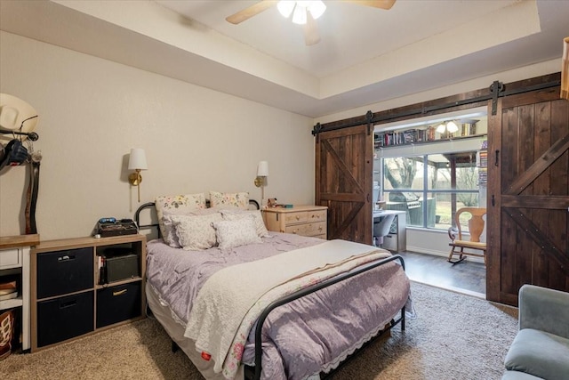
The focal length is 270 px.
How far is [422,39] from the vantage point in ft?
9.67

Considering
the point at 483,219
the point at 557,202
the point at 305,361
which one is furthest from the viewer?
the point at 483,219

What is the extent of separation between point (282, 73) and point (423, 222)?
176 inches

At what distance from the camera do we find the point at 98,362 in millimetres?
2002

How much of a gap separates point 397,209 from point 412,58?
13.0 ft

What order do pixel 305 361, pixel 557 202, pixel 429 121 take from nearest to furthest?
pixel 305 361 < pixel 557 202 < pixel 429 121

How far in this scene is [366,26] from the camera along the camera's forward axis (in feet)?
8.84

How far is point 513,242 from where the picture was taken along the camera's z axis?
2980mm

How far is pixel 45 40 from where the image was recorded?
2424 millimetres

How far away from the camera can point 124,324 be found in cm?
253

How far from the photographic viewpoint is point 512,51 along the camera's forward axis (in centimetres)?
260

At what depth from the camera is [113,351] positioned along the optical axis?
2.13m

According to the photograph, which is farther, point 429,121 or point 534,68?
point 429,121

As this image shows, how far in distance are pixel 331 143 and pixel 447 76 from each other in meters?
1.99

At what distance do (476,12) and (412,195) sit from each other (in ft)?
13.6

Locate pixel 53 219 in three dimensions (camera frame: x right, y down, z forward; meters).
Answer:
(-2.14, 0.27, 2.51)

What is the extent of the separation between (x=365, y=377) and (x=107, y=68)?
11.8 ft

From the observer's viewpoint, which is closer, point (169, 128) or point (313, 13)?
point (313, 13)

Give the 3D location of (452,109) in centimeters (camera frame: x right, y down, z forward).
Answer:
(212, -101, 342)

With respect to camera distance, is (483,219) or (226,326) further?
(483,219)

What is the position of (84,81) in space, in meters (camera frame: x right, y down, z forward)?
(-1.97, -1.06, 2.65)

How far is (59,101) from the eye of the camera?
2531mm

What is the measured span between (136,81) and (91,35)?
25.8 inches
